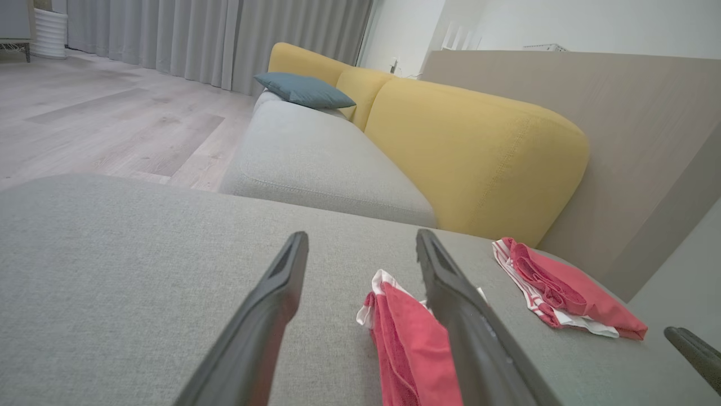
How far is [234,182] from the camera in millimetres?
611

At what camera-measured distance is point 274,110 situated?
1170 mm

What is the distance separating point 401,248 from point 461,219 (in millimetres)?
404

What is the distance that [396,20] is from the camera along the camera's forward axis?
92.71 inches

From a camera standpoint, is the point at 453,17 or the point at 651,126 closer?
the point at 651,126

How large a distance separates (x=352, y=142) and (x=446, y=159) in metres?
0.378

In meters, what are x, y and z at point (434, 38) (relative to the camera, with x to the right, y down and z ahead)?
(0.469, -1.124, 1.724)

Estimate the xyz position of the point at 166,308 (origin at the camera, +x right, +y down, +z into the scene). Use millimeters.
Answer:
(-161, 77, 224)

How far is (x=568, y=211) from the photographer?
0.791 metres

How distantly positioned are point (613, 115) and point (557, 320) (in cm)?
69.1

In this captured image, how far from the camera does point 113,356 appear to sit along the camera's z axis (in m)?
0.181

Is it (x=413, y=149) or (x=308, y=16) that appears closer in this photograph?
(x=413, y=149)

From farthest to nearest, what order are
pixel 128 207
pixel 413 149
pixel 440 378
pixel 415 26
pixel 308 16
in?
pixel 308 16 → pixel 415 26 → pixel 413 149 → pixel 128 207 → pixel 440 378

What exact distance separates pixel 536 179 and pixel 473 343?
772 millimetres

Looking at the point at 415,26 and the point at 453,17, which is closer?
the point at 453,17

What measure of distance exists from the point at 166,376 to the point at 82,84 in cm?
264.9

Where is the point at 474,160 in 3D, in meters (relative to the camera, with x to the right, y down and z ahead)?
(0.308, -0.150, 0.747)

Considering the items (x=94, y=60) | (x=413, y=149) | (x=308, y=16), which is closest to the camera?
(x=413, y=149)

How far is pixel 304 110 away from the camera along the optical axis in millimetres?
1387

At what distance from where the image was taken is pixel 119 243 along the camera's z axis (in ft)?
0.879

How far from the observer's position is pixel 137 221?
307mm

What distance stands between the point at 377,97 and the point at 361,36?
2351 millimetres

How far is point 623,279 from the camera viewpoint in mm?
719
